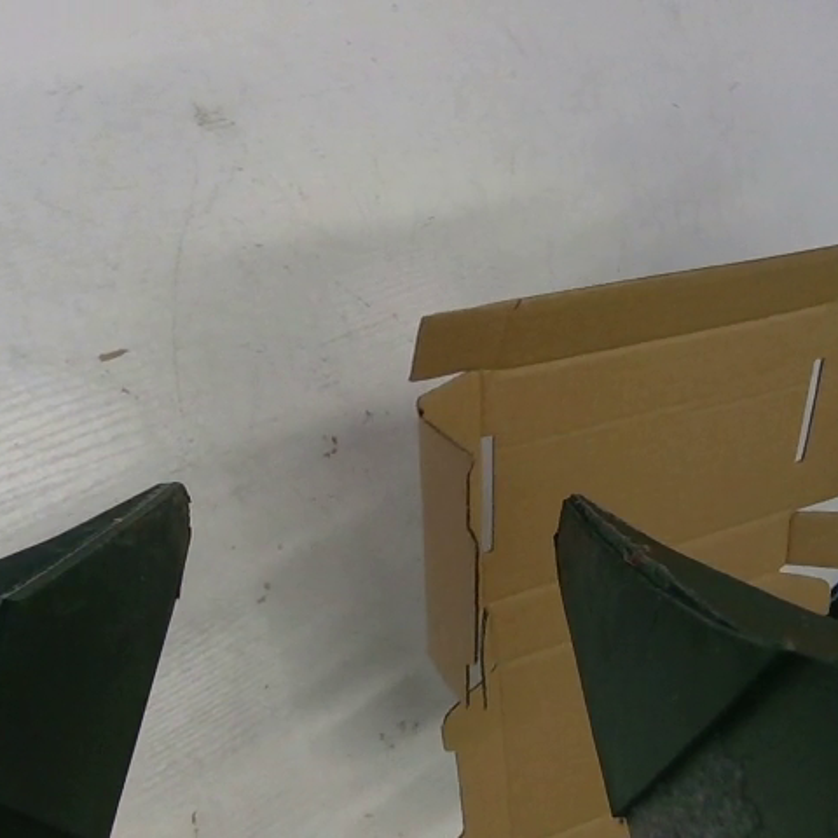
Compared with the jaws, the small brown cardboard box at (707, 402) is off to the right.
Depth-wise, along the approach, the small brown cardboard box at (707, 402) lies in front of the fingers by 6.4 centimeters.
